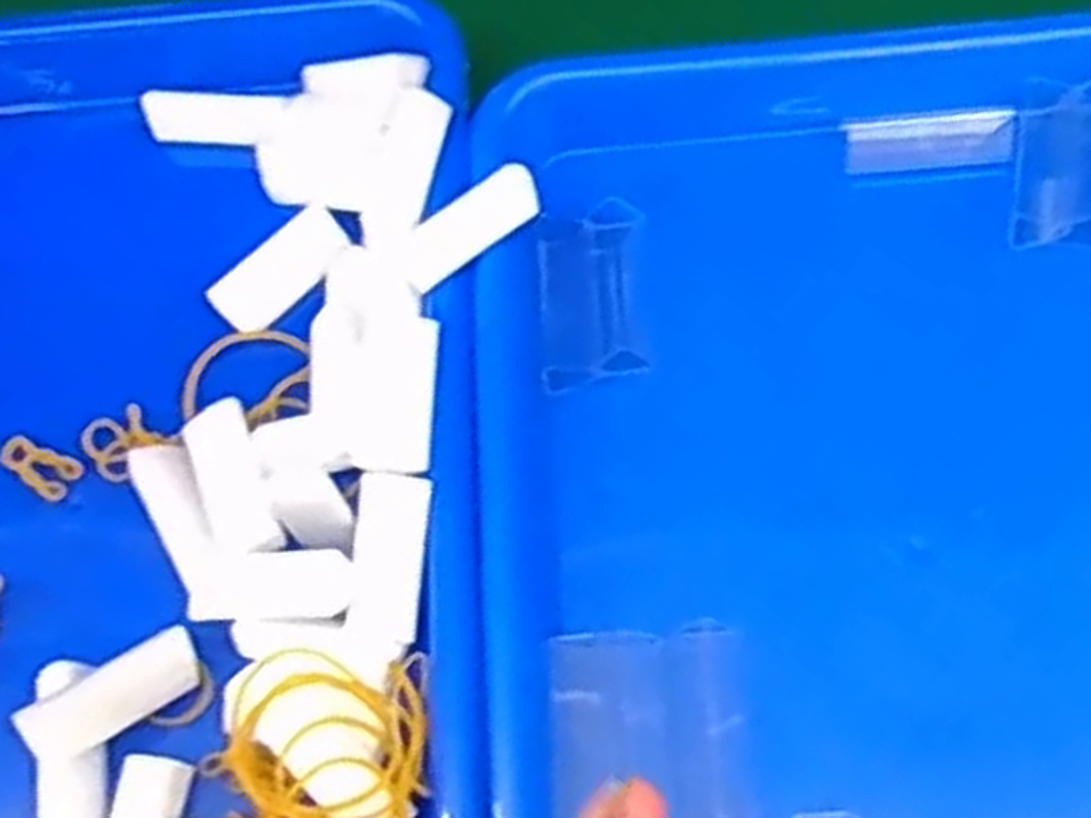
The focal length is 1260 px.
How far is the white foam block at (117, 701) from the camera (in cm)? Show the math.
Edge pixels: (25, 748), (197, 654)
Physical size ≈ 5.3 cm
Size in the image = sqrt((197 - 25)^2 + (748 - 654)^2) = 196 px
Distance from the camera = focal length * physical size / size in the image = 1260 * 5.3 / 196 = 34.1 cm
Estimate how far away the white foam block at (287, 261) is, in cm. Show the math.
Edge pixels: (222, 319), (336, 220)
Physical size ≈ 4.8 cm
Size in the image = sqrt((336 - 222)^2 + (319 - 220)^2) = 151 px
Distance from the camera = focal length * physical size / size in the image = 1260 * 4.8 / 151 = 40.1 cm
